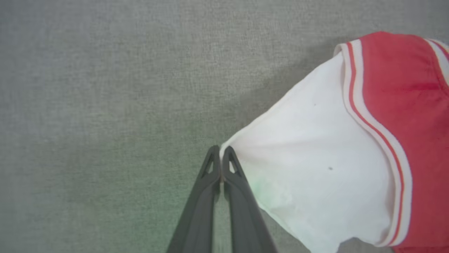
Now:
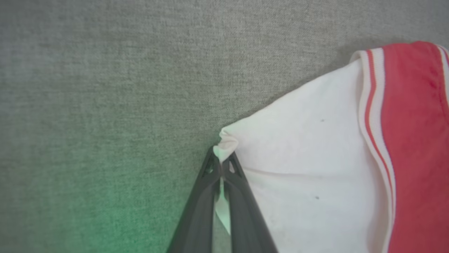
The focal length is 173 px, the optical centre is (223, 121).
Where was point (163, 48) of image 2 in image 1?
[233, 43]
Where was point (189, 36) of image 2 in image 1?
[246, 35]
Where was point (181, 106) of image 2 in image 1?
[245, 74]
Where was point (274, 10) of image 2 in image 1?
[295, 15]
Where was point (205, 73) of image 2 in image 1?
[257, 54]
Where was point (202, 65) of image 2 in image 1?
[255, 50]
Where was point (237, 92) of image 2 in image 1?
[278, 63]
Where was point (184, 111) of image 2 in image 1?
[247, 76]
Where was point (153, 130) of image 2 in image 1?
[230, 88]
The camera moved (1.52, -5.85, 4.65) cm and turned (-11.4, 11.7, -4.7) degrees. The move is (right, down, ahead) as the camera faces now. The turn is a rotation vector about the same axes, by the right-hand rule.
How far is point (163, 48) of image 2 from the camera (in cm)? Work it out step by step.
Match in image 1: (233, 43)
Lens distortion: small
With the camera's turn undone = (233, 43) rotated by (11.4, -11.7, 4.7) degrees = (205, -4)
Disparity in y = -4 - 48 = -52 px
Pixels from centre = -4 - 121 = -125 px
Depth = (focal length * move down - pixels from centre * move ahead) / disparity = (173 * (-5.85) - (-125) * 4.65) / (-52) = (-1012.05 - (-581.25)) / (-52) = -430.8 / (-52) = 8.3 cm
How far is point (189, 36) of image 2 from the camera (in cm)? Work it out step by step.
Match in image 1: (246, 35)
Lens distortion: small
With the camera's turn undone = (246, 35) rotated by (11.4, -11.7, 4.7) degrees = (220, -11)
Disparity in y = -11 - 36 = -47 px
Pixels from centre = -11 - 121 = -132 px
Depth = (focal length * move down - pixels from centre * move ahead) / disparity = (173 * (-5.85) - (-132) * 4.65) / (-47) = (-1012.05 - (-613.8)) / (-47) = -398.25 / (-47) = 8.5 cm
